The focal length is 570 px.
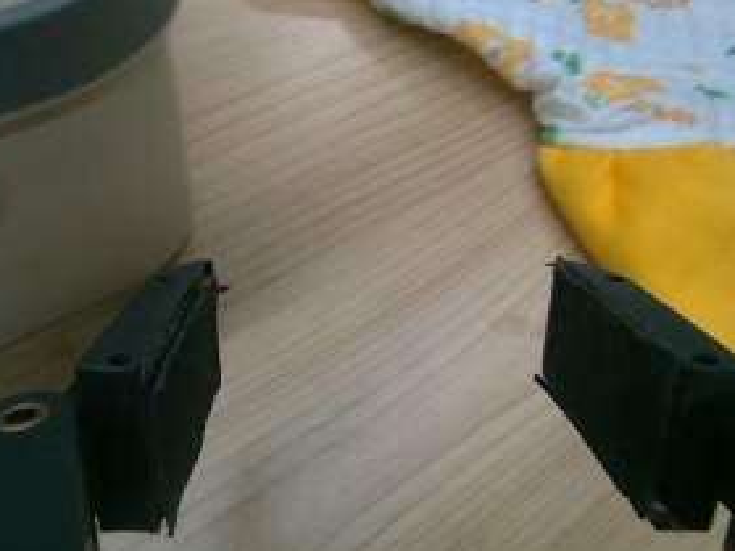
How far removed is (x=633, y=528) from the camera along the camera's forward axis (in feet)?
0.444

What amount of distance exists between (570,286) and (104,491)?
0.247 feet

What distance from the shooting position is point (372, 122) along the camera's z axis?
0.204 metres

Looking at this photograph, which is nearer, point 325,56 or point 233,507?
point 233,507

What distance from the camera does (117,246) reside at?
0.444ft

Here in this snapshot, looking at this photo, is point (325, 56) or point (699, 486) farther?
point (325, 56)

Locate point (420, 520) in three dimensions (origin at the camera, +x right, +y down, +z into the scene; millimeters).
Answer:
(12, 56, 131)

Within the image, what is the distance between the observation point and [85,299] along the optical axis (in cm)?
14.4

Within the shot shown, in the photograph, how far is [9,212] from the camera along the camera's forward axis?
0.106 m

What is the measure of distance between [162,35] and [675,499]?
11.0cm

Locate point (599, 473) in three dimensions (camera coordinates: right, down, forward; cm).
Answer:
(5.5, 4.7, 14.2)

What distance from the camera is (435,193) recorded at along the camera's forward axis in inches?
7.36

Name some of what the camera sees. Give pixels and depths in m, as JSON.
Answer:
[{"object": "dress", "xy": [717, 151], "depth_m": 0.198}]

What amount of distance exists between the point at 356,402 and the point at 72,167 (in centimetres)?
8.6

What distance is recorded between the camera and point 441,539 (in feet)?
0.425

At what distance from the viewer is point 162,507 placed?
0.225 ft

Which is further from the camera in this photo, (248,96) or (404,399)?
(248,96)

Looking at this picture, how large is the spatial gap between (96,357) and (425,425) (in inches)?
3.70
